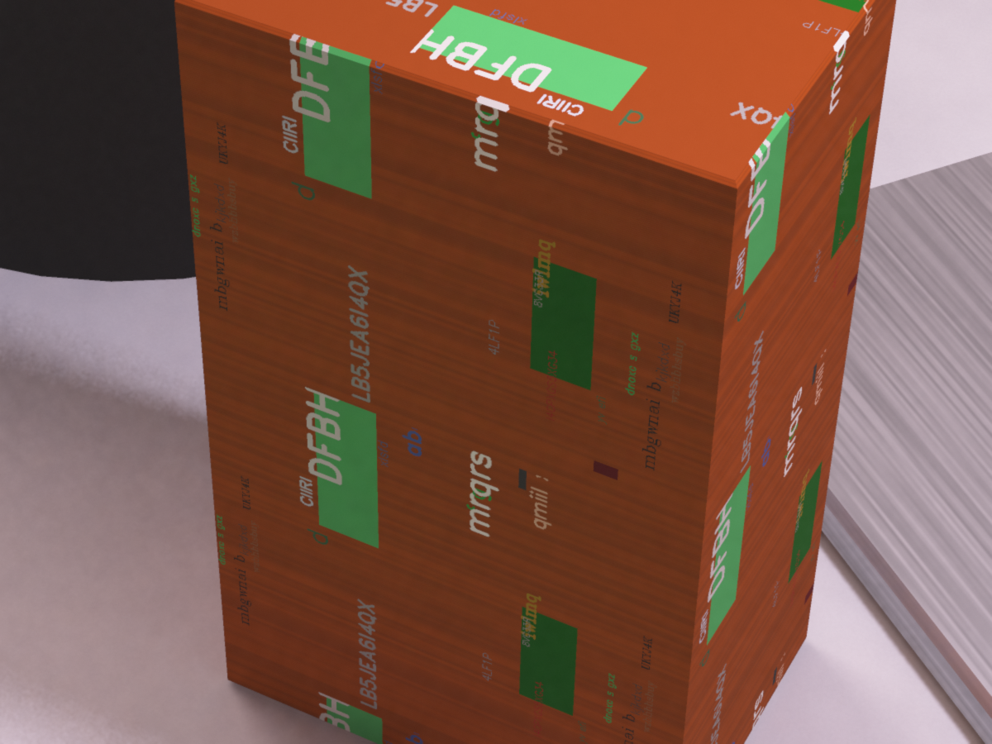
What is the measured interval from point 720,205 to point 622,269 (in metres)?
0.025

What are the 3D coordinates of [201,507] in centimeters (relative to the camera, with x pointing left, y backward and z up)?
(6.4, -59.2, -2.9)

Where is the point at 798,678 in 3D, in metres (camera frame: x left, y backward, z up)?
(-0.062, -0.559, -0.063)

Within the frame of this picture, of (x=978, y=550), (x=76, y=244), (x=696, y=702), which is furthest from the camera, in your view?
(x=76, y=244)

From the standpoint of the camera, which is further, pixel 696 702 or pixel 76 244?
pixel 76 244

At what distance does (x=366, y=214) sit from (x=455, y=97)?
0.113 ft

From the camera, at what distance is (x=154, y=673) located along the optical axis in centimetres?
55.7

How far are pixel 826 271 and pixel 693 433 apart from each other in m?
0.048

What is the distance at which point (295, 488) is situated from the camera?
0.505 metres

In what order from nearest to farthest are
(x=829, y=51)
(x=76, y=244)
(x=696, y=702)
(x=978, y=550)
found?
(x=829, y=51)
(x=696, y=702)
(x=978, y=550)
(x=76, y=244)

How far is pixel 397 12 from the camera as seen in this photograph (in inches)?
17.22

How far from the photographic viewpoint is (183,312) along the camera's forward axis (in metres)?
0.638

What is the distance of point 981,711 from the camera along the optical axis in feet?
1.777

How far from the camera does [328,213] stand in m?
0.454

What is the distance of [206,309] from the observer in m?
0.485

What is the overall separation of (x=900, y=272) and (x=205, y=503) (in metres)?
0.171

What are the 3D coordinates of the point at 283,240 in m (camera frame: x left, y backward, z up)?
(0.036, -0.463, 0.022)

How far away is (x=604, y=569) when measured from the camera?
476 mm

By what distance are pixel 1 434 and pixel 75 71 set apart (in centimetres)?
8.2

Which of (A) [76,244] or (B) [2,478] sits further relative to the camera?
(A) [76,244]

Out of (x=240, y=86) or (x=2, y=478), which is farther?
(x=2, y=478)

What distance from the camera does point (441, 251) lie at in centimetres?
44.6

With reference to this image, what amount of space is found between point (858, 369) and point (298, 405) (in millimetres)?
168
